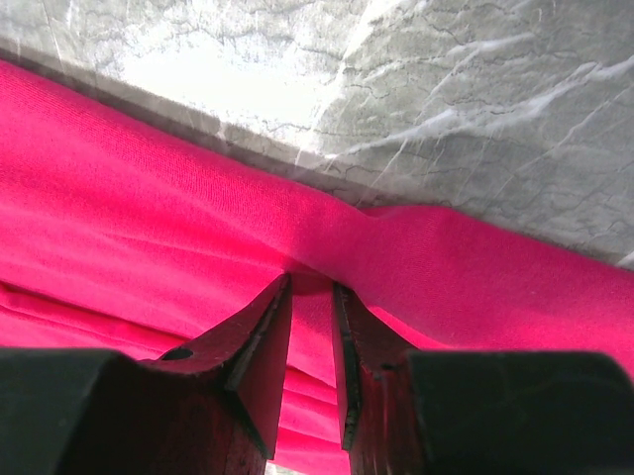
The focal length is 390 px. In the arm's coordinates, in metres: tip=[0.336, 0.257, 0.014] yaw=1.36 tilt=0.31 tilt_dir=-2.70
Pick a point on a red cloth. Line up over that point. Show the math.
Red cloth: pixel (146, 235)
Spot straight below the gripper: (311, 283)
Error right in the picture ~ -0.060 m
Error up in the picture ~ 0.020 m
Picture right, in the arm's axes = (cos(yaw), sin(yaw)) = (cos(1.36), sin(1.36)) = (0.209, 0.978)
Picture up, in the arm's axes = (-sin(yaw), cos(yaw)) = (-0.978, 0.209)
Move = error right * picture right + error up * picture up = -0.060 * (0.209, 0.978) + 0.020 * (-0.978, 0.209) = (-0.032, -0.054) m
Goal = tip + move = (0.336, 0.257) + (-0.032, -0.054) = (0.304, 0.203) m
Length of the move = sqrt((-0.032)**2 + (-0.054)**2) = 0.063 m
Lined up before moving (within 0.02 m)? 0.063 >= 0.02, so no
